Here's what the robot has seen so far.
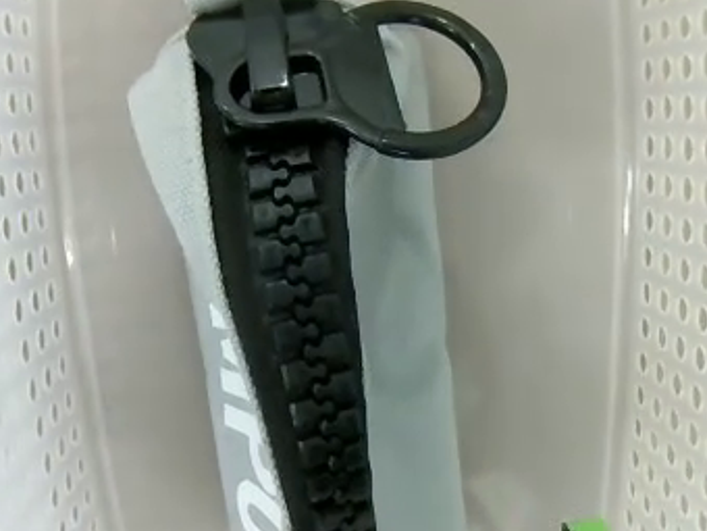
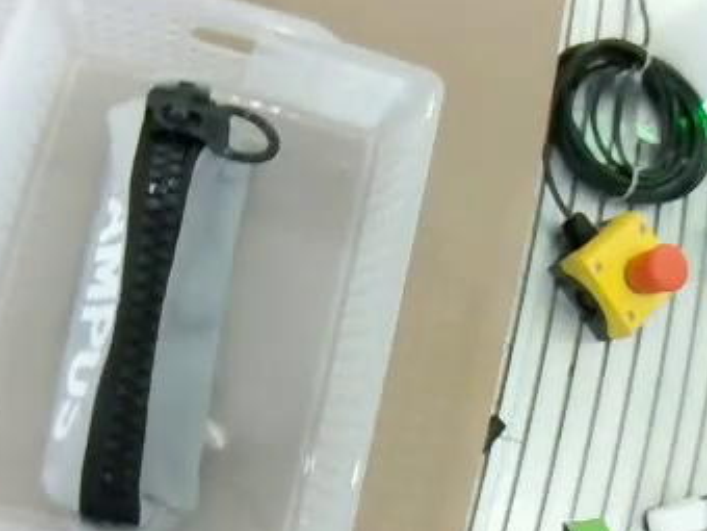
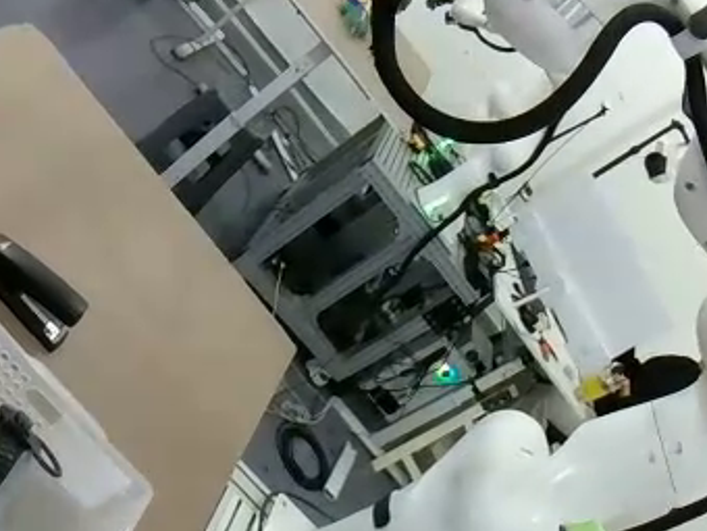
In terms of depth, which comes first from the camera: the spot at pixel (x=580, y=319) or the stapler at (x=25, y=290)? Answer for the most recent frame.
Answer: stapler at (x=25, y=290)
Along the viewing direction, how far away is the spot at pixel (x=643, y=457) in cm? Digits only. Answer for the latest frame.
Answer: 70.3
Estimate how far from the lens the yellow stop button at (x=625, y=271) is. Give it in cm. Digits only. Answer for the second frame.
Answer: 56.7
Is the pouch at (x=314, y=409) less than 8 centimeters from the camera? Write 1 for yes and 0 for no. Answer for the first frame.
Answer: 0
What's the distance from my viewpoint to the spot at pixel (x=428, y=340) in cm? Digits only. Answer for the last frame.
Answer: 277.6
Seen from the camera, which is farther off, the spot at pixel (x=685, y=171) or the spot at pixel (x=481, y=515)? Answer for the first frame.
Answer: spot at pixel (x=481, y=515)
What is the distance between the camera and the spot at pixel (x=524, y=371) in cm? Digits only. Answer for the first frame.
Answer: 25.2
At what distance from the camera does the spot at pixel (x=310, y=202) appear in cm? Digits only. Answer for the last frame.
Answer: 249.5
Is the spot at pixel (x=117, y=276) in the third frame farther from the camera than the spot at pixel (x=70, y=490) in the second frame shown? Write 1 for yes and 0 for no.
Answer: 1
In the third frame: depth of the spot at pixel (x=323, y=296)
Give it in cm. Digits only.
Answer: 267.8
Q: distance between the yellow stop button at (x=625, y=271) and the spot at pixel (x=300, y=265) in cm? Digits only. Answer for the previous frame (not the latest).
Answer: 28.1
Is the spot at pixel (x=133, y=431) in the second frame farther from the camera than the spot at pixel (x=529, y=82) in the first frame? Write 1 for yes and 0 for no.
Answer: 1
